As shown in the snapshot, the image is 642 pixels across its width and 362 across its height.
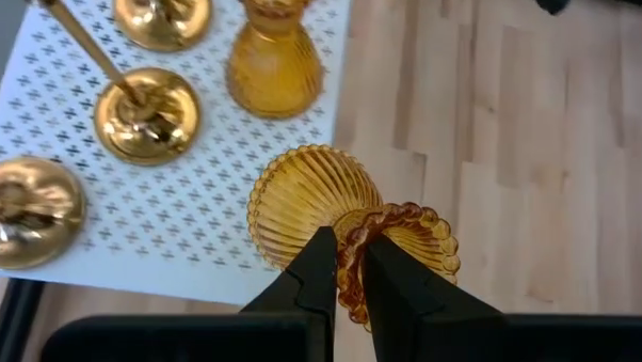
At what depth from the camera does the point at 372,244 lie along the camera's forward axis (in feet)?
0.307

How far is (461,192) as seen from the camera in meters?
0.410

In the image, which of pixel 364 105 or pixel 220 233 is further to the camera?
pixel 364 105

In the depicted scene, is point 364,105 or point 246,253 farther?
point 364,105

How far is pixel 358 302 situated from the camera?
99 millimetres

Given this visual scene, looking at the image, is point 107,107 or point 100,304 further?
point 100,304

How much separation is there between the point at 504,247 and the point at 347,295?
375mm

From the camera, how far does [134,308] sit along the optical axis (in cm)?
33.6

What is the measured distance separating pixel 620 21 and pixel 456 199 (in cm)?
37.0

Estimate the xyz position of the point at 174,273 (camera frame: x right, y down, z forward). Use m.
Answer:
(-0.094, 0.059, 0.218)

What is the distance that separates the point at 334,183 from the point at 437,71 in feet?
1.135

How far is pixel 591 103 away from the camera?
1.503 feet

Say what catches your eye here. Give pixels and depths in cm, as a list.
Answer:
- ribbed amber bulb-shaped holder (315, 205): 14.9 cm

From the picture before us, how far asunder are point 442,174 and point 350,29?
211 mm

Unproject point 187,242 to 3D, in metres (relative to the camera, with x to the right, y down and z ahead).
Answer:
(-0.087, 0.040, 0.224)

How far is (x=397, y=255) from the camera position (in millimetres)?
84

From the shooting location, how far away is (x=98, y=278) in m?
0.211

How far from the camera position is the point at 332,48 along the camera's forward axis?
26.7 cm
